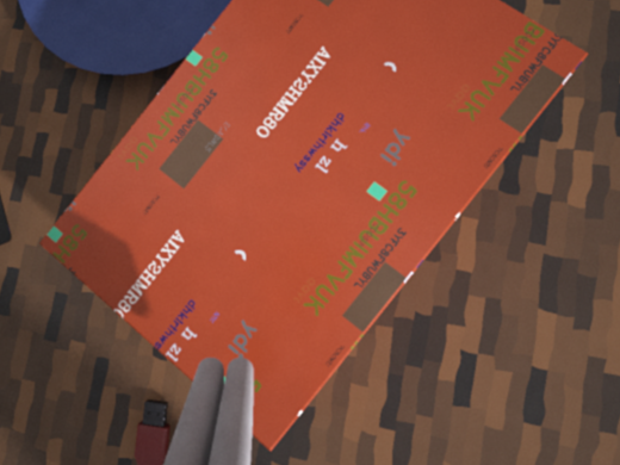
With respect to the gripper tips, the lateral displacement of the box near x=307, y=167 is 1.0 inches right.
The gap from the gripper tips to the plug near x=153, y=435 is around 4.8 inches.
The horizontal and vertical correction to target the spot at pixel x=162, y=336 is 1.0 inches left and 0.1 inches up.
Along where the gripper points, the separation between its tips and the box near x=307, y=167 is 1.6 inches.
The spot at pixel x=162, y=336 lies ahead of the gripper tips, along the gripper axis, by 1.2 inches.
